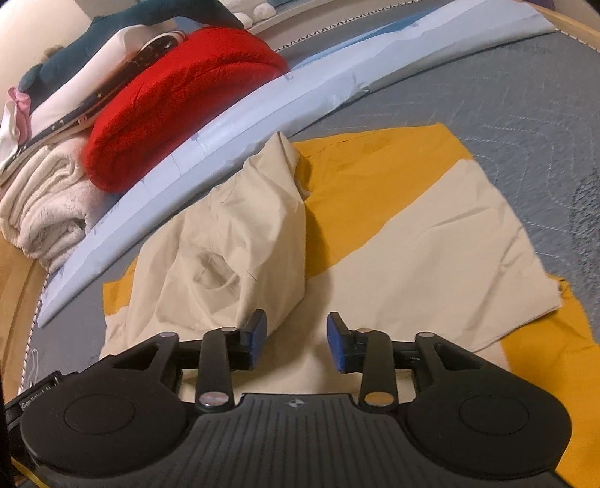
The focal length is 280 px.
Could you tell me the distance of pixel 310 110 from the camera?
1.485 feet

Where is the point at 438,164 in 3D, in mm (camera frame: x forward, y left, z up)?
(282, -159, 98)

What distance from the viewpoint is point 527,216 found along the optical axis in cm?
19.7

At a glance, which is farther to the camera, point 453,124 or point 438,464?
point 453,124

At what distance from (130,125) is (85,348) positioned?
51.0 cm

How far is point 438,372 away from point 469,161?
0.897 ft

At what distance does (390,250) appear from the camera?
25.9 centimetres

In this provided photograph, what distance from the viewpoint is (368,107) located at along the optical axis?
417 mm

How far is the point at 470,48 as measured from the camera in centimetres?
38.4

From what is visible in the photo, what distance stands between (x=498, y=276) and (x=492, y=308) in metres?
0.03

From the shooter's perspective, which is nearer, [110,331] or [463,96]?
[463,96]

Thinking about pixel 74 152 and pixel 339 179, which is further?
pixel 74 152

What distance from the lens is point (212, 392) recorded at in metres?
0.06

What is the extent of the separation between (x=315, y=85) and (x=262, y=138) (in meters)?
0.16

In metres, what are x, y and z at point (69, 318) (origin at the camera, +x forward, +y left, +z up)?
(0.563, 0.642, -0.191)

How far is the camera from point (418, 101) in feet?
1.20

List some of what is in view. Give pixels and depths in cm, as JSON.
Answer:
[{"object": "red blanket", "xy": [180, 113], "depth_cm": 53.9}, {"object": "grey bed", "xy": [506, 94], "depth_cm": 28.6}]

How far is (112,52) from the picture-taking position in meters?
0.46
